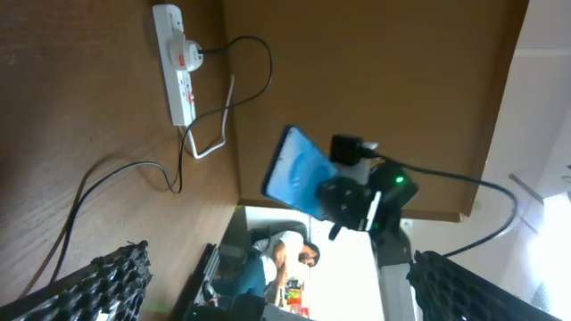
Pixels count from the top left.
**What forward advance puts the fingertips level with the phone (millimetres)?**
208 millimeters ahead.

**Tell me the sideways distance I'd have to cover to line up with the phone. I need it in millimetres.**
That's 17 millimeters right.

